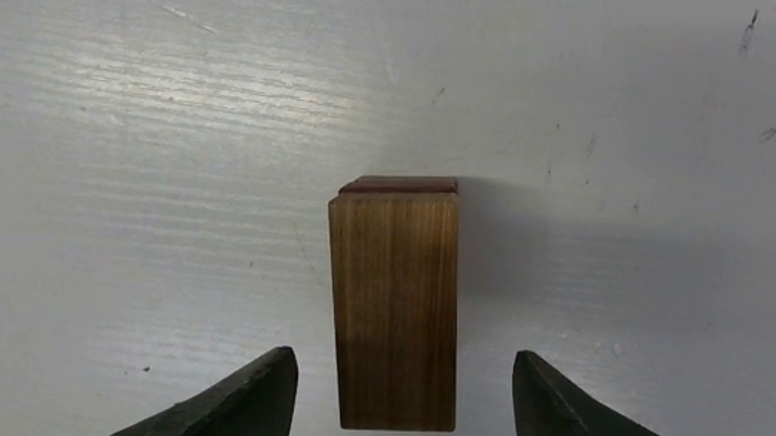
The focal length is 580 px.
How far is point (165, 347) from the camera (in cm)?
19.5
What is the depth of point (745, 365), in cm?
18.6
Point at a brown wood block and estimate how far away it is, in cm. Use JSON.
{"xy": [392, 226], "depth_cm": 13.5}
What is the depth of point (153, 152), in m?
0.176
